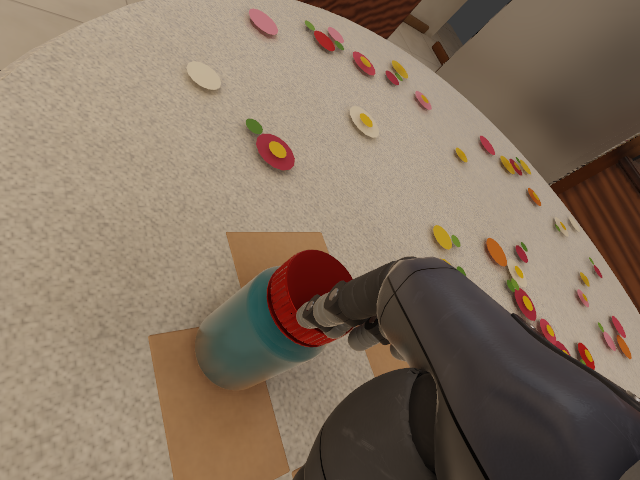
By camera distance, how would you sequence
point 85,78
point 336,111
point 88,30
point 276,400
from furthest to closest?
point 336,111, point 88,30, point 85,78, point 276,400

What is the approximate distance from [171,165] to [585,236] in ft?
4.199

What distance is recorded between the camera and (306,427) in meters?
0.345

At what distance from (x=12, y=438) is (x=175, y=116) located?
0.316 metres

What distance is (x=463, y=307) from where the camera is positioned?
10.4 cm

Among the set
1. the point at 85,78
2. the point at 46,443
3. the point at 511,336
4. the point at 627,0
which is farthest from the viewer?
the point at 627,0

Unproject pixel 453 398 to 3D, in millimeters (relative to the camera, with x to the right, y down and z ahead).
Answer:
(28, 33, 82)

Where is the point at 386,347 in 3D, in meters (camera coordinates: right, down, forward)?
(0.076, 0.123, 0.452)

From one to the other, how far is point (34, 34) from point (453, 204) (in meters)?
1.392

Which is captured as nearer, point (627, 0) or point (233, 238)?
point (233, 238)

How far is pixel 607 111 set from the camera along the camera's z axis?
1.735 meters

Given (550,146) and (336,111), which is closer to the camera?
(336,111)

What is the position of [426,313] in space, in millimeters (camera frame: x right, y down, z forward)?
(29, 20, 108)

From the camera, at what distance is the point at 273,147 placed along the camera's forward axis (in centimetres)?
47.9

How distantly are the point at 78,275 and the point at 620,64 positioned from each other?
7.157 feet

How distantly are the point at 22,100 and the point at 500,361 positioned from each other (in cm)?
40.3

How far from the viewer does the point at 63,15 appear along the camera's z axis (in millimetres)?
1358

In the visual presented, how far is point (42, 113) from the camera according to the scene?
0.334m

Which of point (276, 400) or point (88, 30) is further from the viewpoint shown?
point (88, 30)

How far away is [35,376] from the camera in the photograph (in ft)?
0.815

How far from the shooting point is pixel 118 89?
39.5 centimetres

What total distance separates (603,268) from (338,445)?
1367mm

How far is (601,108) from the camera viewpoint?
1751 millimetres
